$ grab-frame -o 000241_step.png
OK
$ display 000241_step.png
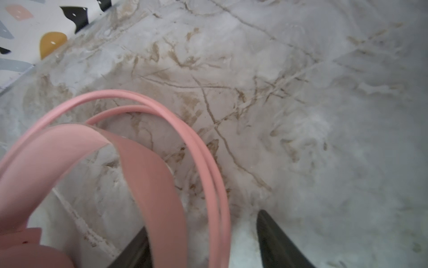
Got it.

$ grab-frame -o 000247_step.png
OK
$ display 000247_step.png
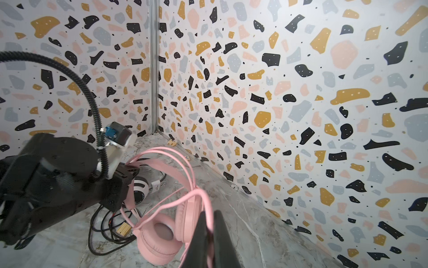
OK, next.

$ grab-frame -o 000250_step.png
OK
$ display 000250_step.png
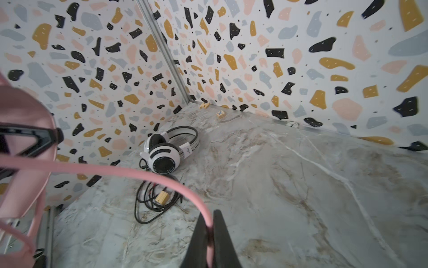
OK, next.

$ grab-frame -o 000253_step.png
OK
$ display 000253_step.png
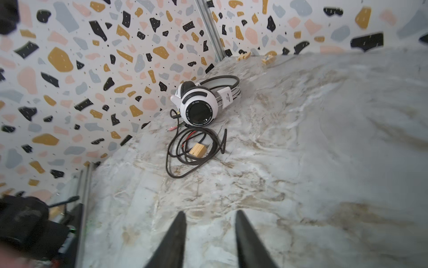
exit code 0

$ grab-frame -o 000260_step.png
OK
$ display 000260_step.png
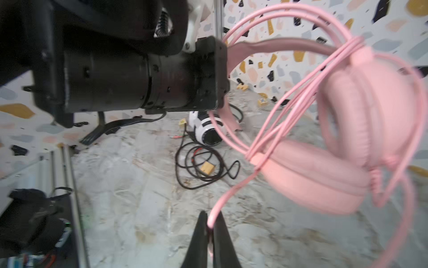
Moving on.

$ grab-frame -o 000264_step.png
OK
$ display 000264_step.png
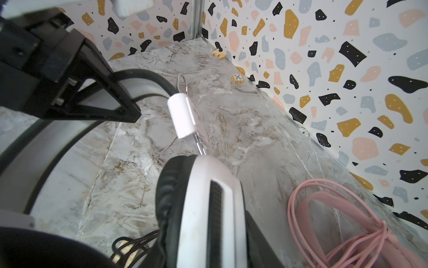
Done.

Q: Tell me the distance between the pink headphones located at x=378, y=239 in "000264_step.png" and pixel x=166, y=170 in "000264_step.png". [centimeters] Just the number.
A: 38.6
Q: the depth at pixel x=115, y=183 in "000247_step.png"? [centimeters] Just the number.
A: 27.6
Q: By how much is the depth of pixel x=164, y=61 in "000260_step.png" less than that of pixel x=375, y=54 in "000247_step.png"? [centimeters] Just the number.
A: 22.3
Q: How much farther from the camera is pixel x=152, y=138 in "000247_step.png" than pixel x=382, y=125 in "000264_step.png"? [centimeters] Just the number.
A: 51.0
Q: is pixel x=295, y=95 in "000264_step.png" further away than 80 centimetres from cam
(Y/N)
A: N
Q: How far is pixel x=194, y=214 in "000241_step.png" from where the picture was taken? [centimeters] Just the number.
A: 11.5
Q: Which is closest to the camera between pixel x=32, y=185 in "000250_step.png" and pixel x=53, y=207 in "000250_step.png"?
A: pixel x=32, y=185 in "000250_step.png"
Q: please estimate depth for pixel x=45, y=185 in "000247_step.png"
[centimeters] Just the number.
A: 16.6
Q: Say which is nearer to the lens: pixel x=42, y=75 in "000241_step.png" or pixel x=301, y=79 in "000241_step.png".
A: pixel x=301, y=79 in "000241_step.png"
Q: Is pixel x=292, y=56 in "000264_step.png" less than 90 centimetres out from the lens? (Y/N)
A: Y
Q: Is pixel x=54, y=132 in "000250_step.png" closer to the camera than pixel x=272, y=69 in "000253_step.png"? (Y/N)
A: Y
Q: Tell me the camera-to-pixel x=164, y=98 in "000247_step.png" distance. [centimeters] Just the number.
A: 81.8
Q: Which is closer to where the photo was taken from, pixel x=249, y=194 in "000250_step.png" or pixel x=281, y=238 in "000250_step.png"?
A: pixel x=281, y=238 in "000250_step.png"
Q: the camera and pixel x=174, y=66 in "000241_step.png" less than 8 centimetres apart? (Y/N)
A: N
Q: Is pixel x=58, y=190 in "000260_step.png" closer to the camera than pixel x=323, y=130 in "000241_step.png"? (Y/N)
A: N
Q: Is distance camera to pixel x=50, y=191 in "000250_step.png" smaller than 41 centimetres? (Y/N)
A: N
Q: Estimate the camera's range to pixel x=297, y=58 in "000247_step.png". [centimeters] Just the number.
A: 43.8
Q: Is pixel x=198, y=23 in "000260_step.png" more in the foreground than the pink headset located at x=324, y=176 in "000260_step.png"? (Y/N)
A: N
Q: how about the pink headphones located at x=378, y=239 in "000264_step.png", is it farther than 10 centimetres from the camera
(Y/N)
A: Y
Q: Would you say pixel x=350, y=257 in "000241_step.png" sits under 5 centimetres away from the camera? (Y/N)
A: N
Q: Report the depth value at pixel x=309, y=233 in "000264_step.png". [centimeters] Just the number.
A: 27.8
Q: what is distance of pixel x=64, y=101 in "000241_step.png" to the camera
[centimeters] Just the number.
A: 16.7
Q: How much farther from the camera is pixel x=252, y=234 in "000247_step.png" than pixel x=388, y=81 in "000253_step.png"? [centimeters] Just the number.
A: 28.2
